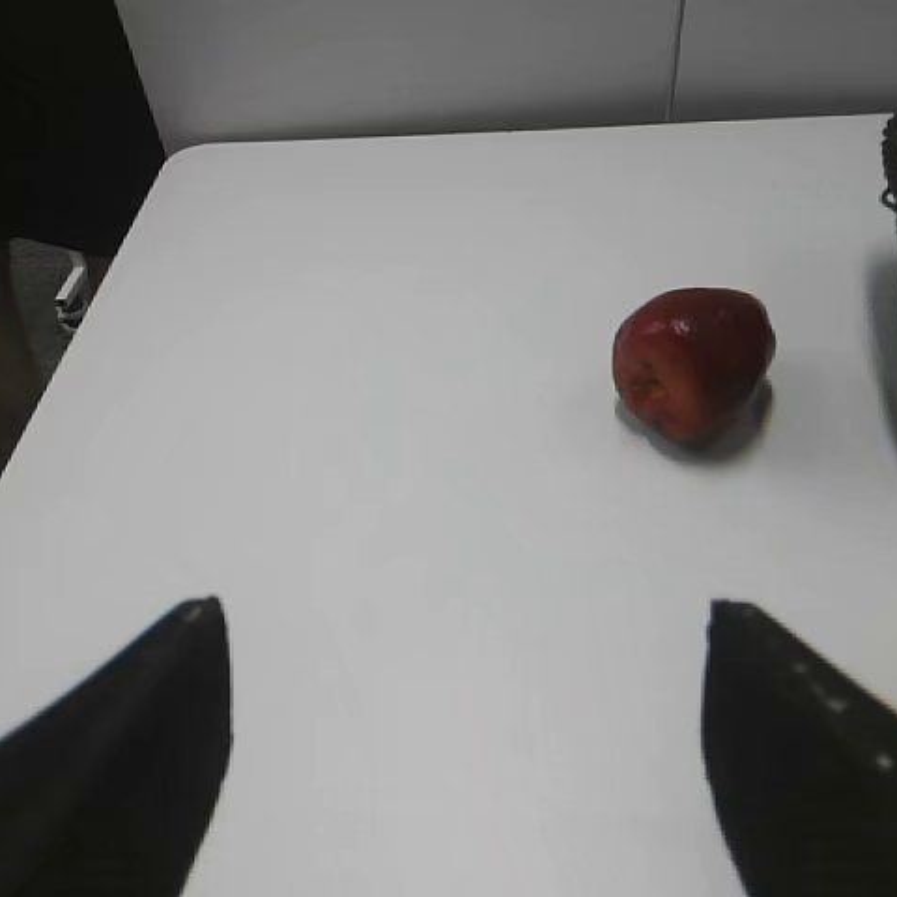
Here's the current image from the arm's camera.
How far does the red fruit located at 694,354 lie from the point of view of this shot?
That's 16.6 in.
Planning a pinch grasp on the red fruit located at 694,354: how wide is it?
I'd put it at 2.6 in.
